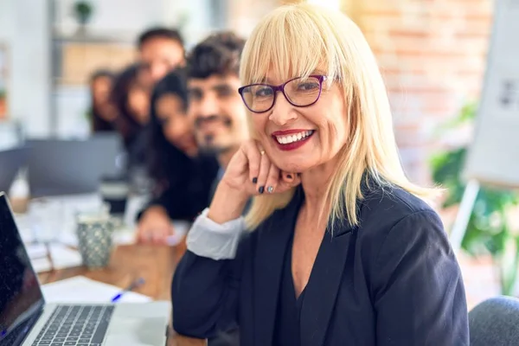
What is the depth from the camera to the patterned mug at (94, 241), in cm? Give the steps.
Opposite edges: (92, 211), (100, 267)
Real size parallel to the image plane ≈ 15.3 cm
Size in pixels = sqrt((100 - 92)^2 + (267 - 211)^2) = 57 px
Focal length ≈ 560 px
Distance = focal length * real size / size in pixels = 560 * 15.3 / 57 = 150.3 cm
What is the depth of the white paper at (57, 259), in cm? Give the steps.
Opposite edges: (30, 259), (78, 251)
Real size parallel to the image plane ≈ 13.9 cm
Size in pixels = sqrt((78 - 30)^2 + (259 - 251)^2) = 49 px
Distance = focal length * real size / size in pixels = 560 * 13.9 / 49 = 158.9 cm
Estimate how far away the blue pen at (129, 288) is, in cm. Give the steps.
Opposite edges: (110, 301), (144, 279)
Real size parallel to the image plane ≈ 9.9 cm
Size in pixels = sqrt((144 - 110)^2 + (301 - 279)^2) = 40 px
Distance = focal length * real size / size in pixels = 560 * 9.9 / 40 = 138.6 cm
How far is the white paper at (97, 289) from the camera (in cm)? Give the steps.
Opposite edges: (44, 296), (149, 296)
Real size parallel to the image plane ≈ 24.8 cm
Size in pixels = 149 - 44 = 105 px
Distance = focal length * real size / size in pixels = 560 * 24.8 / 105 = 132.3 cm
